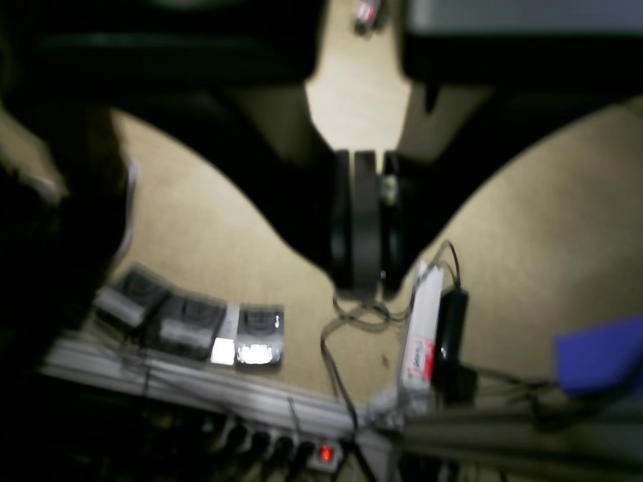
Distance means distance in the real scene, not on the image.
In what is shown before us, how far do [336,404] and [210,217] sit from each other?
529mm

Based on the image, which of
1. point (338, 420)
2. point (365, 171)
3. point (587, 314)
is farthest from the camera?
point (587, 314)

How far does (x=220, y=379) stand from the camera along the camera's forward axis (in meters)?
0.69

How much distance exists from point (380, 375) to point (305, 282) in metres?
0.27

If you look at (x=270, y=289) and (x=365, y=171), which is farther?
(x=270, y=289)

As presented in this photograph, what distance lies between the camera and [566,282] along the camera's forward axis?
98.2cm

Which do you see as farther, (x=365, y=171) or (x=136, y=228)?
(x=136, y=228)

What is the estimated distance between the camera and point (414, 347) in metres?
0.77

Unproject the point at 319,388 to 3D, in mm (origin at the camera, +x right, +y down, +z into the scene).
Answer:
(-4, 310, 754)

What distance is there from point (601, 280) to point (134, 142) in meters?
1.35

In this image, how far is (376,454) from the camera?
65.7 centimetres

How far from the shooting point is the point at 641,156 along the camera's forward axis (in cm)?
124.0

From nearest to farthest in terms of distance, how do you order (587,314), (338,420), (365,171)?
(365,171) → (338,420) → (587,314)

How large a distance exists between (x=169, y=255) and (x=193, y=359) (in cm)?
25.3

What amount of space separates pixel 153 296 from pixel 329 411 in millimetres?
425

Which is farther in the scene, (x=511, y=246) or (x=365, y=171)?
(x=511, y=246)

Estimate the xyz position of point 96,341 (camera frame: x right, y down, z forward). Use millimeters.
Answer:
(-392, 177, 684)

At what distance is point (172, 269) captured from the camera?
0.84 m

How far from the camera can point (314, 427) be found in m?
0.67

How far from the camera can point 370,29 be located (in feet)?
4.20

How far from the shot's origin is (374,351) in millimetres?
809

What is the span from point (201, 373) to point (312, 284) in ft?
0.98

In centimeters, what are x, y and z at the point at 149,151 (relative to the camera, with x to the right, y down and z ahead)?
(-43.5, -22.8, 97.4)
